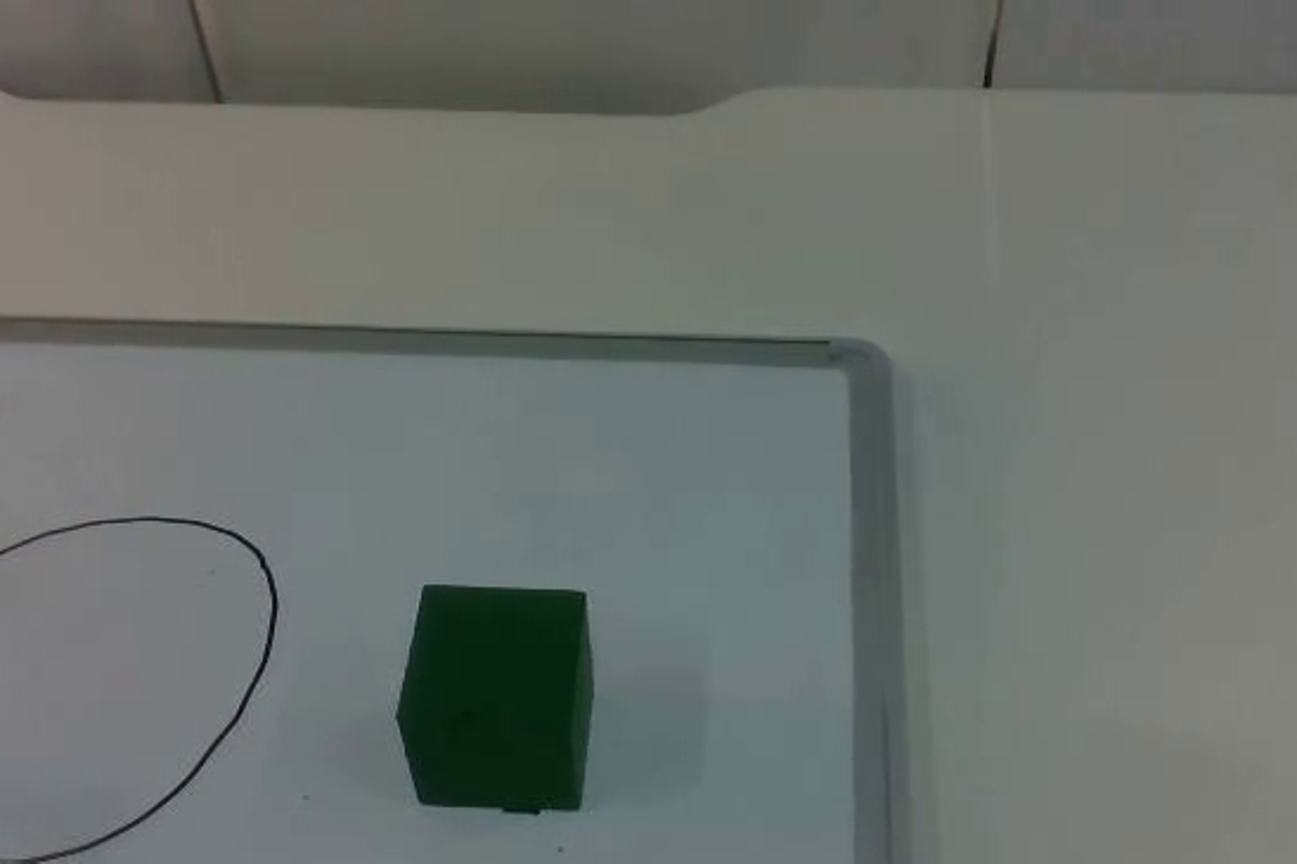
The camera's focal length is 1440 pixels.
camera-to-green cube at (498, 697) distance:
40.4 centimeters.
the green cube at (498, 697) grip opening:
5.8 centimeters.
